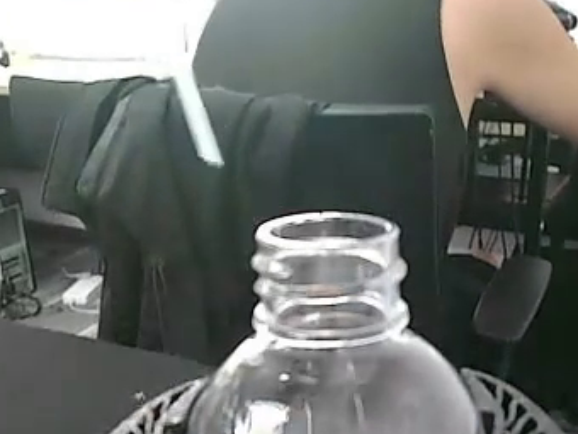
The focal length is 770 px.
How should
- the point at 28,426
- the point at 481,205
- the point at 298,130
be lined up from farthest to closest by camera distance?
the point at 481,205
the point at 298,130
the point at 28,426

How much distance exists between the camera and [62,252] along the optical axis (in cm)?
303.0

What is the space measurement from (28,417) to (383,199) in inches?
14.19

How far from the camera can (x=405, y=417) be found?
0.106 m

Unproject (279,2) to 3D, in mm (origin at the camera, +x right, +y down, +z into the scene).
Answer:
(-9, -221, 815)

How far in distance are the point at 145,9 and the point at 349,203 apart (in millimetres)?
2089

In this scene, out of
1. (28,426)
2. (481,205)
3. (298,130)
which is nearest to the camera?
(28,426)

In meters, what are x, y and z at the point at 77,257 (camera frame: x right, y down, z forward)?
(-0.794, 0.157, 2.979)

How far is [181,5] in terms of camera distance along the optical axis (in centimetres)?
256.7

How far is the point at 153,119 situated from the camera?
72.1cm

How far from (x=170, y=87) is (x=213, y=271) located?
0.584ft

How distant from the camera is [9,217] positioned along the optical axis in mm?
2636

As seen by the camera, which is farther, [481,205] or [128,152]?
[481,205]

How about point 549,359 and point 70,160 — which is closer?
point 70,160

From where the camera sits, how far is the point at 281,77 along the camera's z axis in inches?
31.26

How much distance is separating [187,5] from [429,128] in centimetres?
201.2

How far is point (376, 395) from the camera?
4.21 inches

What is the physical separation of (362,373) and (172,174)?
63.0 centimetres

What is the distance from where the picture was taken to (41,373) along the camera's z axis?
1.876 feet

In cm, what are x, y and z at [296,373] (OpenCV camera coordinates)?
(0.1, 2.2, 10.9)

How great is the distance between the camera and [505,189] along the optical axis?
4.730ft

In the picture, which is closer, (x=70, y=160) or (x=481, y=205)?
(x=70, y=160)

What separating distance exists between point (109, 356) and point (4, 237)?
2182 mm
